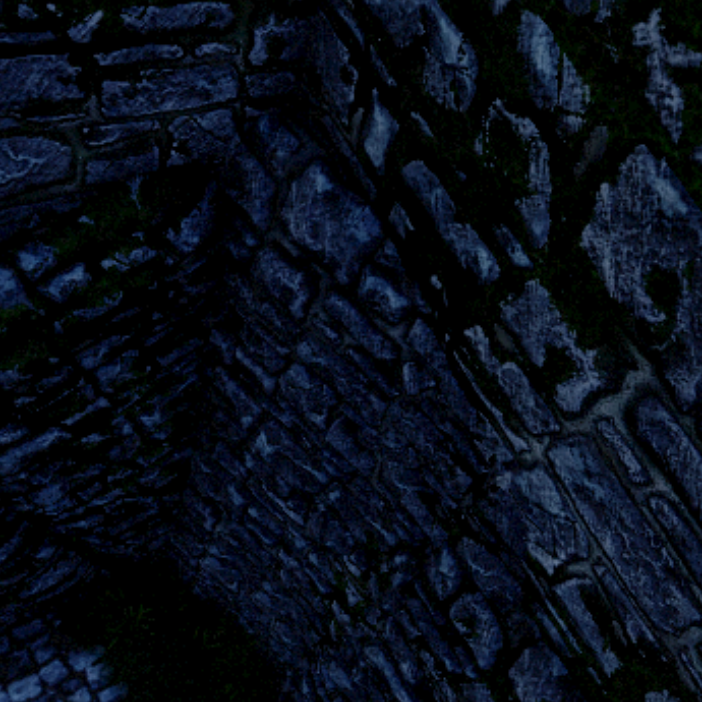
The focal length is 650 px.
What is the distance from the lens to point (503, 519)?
472 centimetres

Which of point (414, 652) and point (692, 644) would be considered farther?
point (414, 652)

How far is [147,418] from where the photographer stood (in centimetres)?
696

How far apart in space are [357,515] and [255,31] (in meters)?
4.16

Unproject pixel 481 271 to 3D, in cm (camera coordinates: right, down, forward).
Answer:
(84, -50, 406)

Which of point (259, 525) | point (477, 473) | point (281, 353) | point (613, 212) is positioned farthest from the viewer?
point (259, 525)

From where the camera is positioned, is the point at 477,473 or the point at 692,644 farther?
the point at 477,473

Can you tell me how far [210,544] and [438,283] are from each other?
5.31 m

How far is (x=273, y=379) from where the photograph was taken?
6344mm

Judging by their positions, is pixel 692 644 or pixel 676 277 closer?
pixel 676 277

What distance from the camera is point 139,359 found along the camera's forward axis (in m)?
6.33

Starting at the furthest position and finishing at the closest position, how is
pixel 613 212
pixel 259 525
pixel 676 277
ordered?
pixel 259 525
pixel 613 212
pixel 676 277

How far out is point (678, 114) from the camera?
2.57 metres

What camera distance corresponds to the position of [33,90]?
4345 mm

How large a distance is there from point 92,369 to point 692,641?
517cm

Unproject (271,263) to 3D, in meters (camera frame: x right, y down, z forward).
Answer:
(-0.59, -0.70, 5.54)

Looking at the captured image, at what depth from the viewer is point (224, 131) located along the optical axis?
5303mm

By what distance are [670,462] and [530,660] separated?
2.56 metres

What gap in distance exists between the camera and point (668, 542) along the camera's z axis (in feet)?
11.1

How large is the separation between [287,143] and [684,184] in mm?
3339

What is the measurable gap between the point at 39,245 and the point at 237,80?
184 centimetres

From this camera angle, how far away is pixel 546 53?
3.08 meters

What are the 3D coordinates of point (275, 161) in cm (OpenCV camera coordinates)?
(-53, -145, 529)
